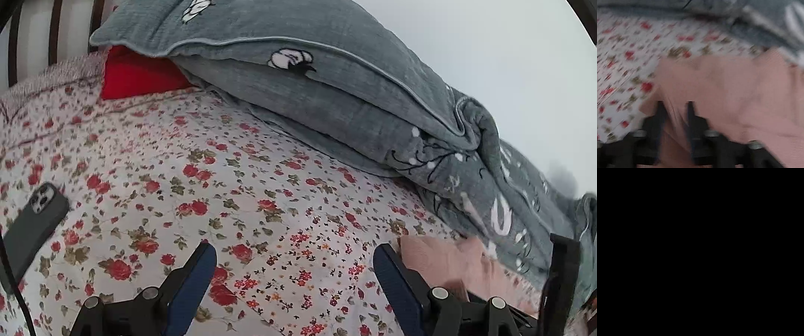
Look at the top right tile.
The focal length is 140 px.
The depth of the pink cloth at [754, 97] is 18.9 cm.
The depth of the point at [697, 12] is 27.6 cm.
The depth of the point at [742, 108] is 17.7 cm.
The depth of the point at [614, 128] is 15.3 cm.
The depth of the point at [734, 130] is 15.4 cm.
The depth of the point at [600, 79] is 19.3 cm.
